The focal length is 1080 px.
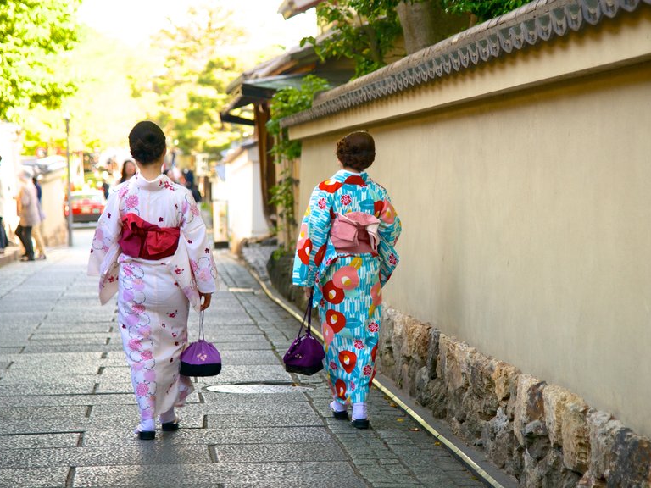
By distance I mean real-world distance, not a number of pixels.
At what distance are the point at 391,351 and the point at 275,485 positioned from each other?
3236 millimetres

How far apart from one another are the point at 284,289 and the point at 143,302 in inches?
329

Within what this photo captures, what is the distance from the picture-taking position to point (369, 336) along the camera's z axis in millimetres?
7088

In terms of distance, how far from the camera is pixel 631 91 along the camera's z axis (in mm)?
4451

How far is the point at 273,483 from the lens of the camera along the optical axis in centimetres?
560

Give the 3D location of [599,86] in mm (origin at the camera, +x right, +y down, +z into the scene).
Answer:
(1227, -704, 4812)

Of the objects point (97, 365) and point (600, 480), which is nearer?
point (600, 480)

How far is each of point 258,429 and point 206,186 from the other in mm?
49153

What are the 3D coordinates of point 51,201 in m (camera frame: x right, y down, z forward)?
(-7.86, -1.23, 31.45)

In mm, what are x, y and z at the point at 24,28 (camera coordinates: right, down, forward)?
(-7448, -5336, 27133)

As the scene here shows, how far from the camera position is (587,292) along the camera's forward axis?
16.3ft

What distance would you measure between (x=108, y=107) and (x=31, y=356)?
4410 cm

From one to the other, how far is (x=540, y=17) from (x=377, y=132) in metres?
4.97

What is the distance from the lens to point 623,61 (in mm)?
4290

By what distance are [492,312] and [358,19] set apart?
798 centimetres

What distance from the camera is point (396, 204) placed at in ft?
30.0

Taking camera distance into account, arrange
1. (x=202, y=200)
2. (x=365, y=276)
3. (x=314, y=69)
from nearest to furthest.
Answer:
(x=365, y=276) < (x=314, y=69) < (x=202, y=200)

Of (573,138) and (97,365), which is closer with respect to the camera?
(573,138)

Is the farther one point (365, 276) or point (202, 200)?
point (202, 200)

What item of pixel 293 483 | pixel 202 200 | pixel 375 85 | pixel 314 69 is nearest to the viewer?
pixel 293 483

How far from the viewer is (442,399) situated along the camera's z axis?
23.2 ft

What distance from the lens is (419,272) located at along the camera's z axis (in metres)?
8.38

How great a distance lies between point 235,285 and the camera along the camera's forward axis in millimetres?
17051
